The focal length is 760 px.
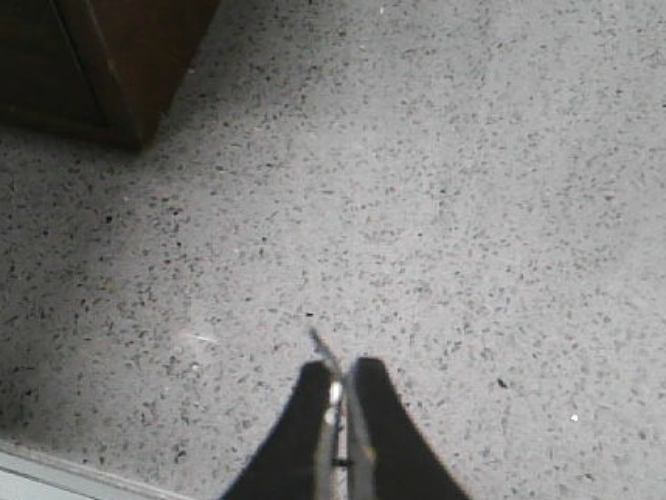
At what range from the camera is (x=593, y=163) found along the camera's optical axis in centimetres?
31.3

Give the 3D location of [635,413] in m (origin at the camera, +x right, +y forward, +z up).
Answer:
(0.103, 0.263, -0.056)

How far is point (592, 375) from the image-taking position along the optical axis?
10.63 inches

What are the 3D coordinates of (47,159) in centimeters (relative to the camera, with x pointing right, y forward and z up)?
(-11.9, 32.0, 3.8)

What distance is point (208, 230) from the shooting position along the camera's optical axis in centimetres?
30.2

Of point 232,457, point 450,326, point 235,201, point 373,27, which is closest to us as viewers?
point 232,457

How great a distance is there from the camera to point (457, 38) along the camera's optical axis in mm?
351

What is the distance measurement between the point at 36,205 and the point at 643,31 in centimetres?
28.0

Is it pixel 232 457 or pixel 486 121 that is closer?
pixel 232 457

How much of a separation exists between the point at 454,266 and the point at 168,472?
0.413 ft

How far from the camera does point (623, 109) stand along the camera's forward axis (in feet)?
1.072

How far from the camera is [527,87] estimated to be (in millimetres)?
335

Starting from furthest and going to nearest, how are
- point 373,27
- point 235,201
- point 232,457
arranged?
point 373,27
point 235,201
point 232,457

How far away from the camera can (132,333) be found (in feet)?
0.926

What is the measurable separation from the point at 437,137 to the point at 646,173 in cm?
8.7

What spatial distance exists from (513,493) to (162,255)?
15.3 centimetres

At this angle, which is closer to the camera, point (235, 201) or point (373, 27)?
point (235, 201)

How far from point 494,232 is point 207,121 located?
0.131m

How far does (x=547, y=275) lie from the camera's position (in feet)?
0.948

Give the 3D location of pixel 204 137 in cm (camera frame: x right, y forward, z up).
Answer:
(-5.5, 32.4, 4.8)

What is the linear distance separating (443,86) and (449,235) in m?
0.078

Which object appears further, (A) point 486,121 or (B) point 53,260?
(A) point 486,121

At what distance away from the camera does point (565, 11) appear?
35.7 centimetres
